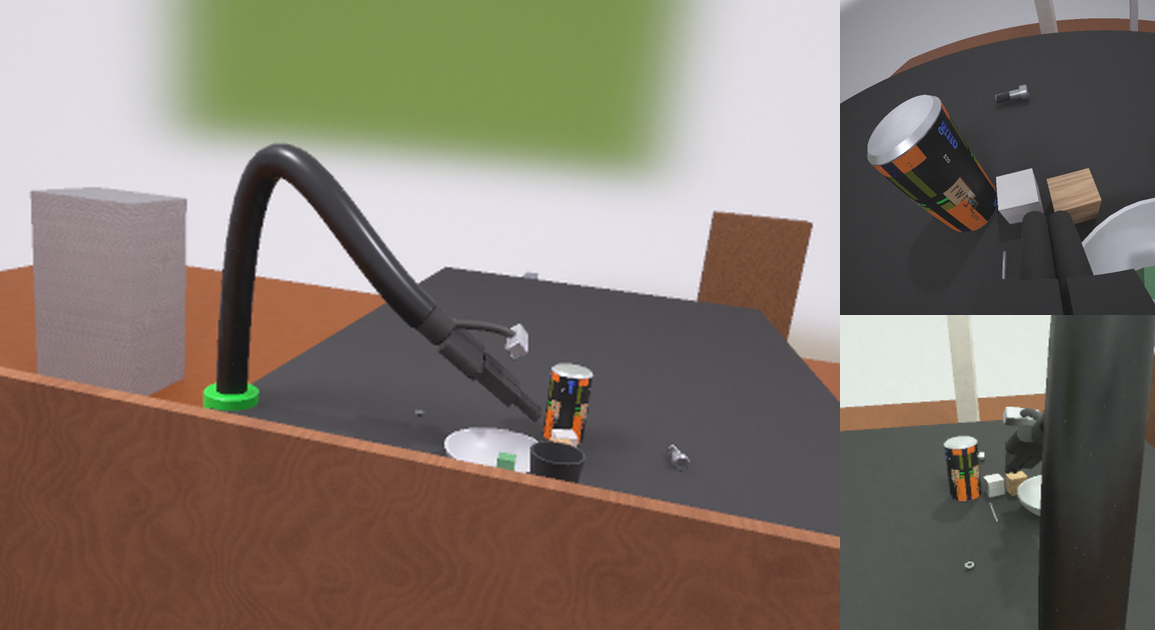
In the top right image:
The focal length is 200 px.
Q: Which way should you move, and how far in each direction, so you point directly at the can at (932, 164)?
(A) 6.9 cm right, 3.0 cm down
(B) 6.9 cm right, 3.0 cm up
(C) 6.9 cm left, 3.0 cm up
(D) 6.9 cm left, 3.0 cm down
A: C
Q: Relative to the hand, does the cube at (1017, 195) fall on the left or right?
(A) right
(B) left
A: B
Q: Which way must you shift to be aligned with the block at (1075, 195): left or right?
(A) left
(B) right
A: B
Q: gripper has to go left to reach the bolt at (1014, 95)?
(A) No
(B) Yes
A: B
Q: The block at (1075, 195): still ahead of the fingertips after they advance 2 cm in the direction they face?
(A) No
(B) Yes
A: B
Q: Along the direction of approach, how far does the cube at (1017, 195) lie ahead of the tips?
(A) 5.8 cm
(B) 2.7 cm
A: A
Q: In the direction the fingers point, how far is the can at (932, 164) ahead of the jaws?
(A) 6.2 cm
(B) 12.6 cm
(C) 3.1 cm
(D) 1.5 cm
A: D
